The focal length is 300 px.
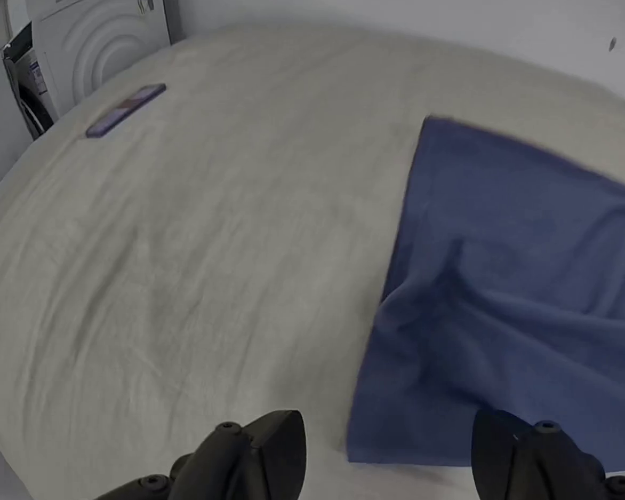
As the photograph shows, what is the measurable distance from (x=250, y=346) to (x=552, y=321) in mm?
201

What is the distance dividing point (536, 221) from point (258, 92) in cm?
39.8

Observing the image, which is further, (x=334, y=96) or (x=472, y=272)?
(x=334, y=96)

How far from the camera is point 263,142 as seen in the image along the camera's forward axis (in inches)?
12.36

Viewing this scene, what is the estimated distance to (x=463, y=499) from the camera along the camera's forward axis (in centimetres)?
10.6

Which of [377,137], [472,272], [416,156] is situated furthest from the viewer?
[377,137]

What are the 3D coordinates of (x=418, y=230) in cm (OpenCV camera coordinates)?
(7.8, -1.5, 21.6)

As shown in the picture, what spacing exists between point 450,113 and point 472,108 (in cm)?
4.8

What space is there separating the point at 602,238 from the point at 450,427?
0.234 metres

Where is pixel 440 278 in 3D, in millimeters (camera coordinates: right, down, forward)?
(84, 19, 188)

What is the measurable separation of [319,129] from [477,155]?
0.558 feet

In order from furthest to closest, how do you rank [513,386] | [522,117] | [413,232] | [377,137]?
[522,117], [377,137], [413,232], [513,386]

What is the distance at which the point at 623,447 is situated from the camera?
0.088 meters

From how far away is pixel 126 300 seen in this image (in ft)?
0.694

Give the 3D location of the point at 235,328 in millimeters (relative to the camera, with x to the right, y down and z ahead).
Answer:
(-51, 48, 187)

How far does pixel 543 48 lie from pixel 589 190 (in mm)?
818

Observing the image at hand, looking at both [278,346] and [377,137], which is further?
[377,137]

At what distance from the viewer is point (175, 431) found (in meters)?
0.150

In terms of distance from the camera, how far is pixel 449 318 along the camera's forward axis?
0.169 meters

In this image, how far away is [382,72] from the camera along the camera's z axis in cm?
43.8

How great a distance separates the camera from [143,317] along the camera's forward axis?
20.1cm

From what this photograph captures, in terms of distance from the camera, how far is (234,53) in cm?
60.5

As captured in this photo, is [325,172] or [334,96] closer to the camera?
[325,172]
